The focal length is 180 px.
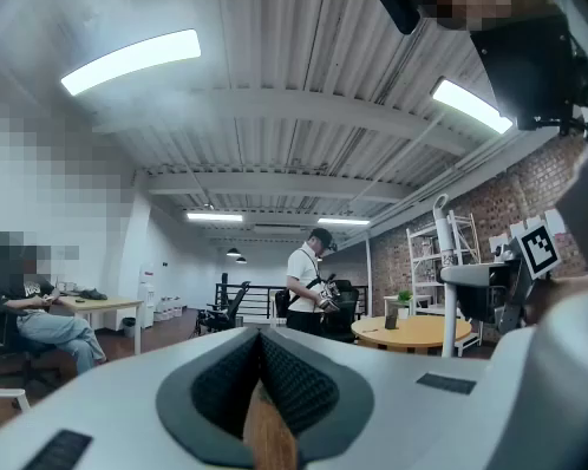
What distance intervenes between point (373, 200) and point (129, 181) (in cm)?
503.3

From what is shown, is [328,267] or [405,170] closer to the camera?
[405,170]

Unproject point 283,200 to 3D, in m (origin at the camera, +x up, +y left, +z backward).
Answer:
(0.907, 0.248, -4.560)

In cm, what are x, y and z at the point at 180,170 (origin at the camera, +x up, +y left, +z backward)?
(130.1, 221.5, -294.3)

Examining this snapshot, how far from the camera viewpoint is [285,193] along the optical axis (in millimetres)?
3367

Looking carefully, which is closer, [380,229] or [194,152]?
[194,152]

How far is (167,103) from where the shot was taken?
1.428m

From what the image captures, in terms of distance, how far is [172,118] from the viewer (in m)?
1.536

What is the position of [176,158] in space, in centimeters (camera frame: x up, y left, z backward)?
(139.4, 206.0, -259.9)

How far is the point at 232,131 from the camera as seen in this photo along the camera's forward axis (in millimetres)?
2234

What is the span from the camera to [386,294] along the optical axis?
4906 mm

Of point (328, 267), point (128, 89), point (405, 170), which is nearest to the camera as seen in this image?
point (128, 89)

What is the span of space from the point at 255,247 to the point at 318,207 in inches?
92.92

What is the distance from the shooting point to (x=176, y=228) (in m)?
4.661

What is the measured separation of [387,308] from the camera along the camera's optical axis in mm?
4169

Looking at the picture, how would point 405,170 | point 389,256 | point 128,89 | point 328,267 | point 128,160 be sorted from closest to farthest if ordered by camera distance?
point 128,89, point 128,160, point 405,170, point 389,256, point 328,267

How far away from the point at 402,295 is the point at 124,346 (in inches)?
152.26

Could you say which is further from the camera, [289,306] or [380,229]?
[380,229]

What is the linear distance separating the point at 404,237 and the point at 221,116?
483.4 centimetres

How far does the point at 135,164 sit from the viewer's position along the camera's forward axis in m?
2.485

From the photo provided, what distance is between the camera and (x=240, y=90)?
1.590m

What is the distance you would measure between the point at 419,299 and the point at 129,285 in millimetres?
5667

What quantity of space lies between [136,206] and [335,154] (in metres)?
3.776
